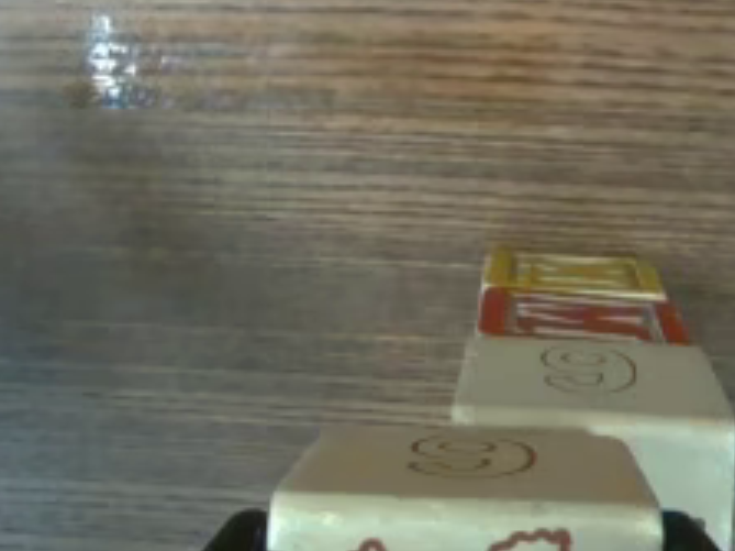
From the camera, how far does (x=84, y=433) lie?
8.80 inches

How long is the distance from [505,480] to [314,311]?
125 mm

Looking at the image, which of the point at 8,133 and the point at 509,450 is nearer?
the point at 509,450

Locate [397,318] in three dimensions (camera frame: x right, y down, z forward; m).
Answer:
(0.006, 0.008, 0.207)

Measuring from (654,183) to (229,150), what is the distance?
0.080m

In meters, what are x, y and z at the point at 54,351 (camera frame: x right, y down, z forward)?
(-0.061, 0.014, 0.221)

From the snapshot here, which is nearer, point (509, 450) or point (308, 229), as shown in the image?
point (509, 450)

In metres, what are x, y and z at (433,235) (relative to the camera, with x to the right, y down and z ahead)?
(0.013, -0.008, 0.203)

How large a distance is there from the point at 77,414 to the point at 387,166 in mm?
80

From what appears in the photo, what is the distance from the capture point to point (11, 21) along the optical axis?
0.681 ft

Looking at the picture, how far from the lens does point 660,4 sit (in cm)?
18.7

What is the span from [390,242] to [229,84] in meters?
0.043

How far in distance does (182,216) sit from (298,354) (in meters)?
0.035

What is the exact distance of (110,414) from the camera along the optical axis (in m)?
0.222

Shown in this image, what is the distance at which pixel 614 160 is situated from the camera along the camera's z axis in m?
0.194

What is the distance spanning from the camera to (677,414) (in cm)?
11.1

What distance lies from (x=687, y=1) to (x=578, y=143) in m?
0.032

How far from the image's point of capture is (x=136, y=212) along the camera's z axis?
0.694 feet

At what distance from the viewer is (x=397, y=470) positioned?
0.295 ft

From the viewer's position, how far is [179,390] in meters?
0.218

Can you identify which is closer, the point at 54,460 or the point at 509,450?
the point at 509,450
